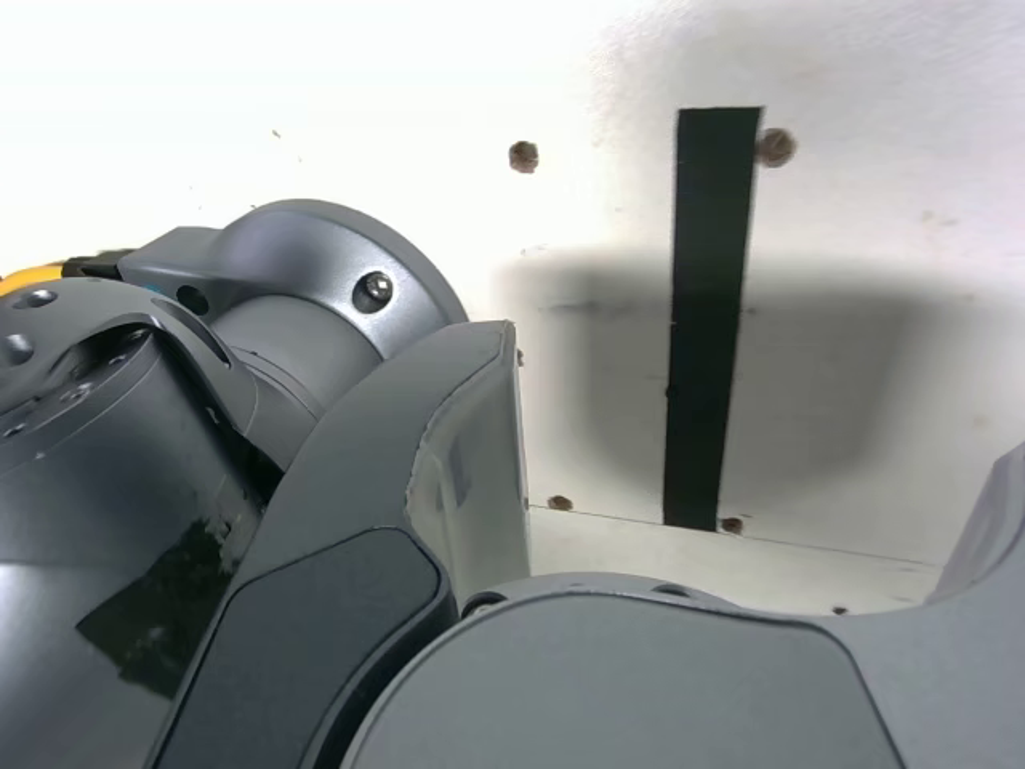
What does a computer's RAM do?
It temporarily holds the data and programs the computer is using so they can be reached quickly.

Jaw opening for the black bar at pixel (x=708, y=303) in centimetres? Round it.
2cm

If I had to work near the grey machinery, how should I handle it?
Make sure it's powered off and can't move before you touch it, and keep your fingers out of the gaps between its parts.

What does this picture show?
It shows a close-up of grey robotic machinery over a whitish surface marked with a black strip and small brown spots.

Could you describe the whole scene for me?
Smooth grey machine parts with rounded edges and recessed screws fill the left side and bottom of the view. Behind them is a pale, worn surface with several brownish round spots, a soft shadow and a long black strip. A bit of something yellow-orange peeks in at the left edge.

